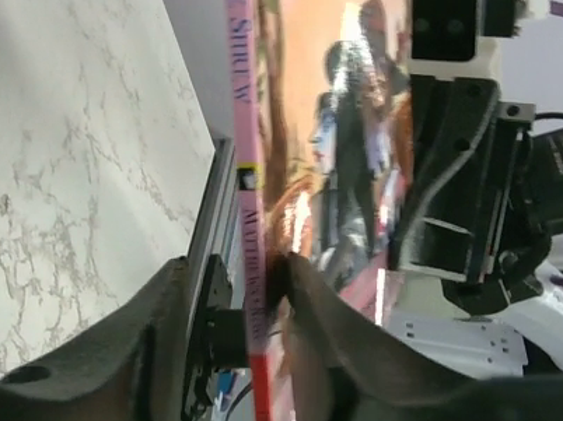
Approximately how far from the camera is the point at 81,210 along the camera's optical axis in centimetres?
38.0

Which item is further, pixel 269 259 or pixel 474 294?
pixel 474 294

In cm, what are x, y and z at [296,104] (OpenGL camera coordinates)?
(0.4, 2.7, -14.0)

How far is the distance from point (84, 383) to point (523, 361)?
559 mm

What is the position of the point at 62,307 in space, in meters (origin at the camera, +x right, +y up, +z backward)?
(-0.142, -0.062, -0.346)

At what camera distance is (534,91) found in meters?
0.696

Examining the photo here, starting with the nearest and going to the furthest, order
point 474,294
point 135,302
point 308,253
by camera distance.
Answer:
point 135,302, point 308,253, point 474,294

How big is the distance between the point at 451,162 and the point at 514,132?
5.3 cm

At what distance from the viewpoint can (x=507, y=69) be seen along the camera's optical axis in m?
0.677

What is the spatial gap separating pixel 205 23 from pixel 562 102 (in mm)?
454

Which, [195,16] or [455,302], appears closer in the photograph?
[455,302]

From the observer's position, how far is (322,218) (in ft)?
0.535

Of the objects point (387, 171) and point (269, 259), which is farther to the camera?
point (387, 171)

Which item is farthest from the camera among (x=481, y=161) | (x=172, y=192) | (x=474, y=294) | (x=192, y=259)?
(x=192, y=259)

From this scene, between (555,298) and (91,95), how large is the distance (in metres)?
0.398

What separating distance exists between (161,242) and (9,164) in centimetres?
21.7

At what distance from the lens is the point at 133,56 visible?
0.491 metres

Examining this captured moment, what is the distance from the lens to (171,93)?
575 mm

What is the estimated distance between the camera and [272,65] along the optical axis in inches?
4.92

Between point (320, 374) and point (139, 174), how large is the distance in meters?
0.428

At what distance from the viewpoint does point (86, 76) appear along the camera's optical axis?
1.324 feet

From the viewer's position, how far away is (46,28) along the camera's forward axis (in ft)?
1.168

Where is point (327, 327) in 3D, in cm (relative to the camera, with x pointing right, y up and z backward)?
(0.8, -2.0, -9.4)
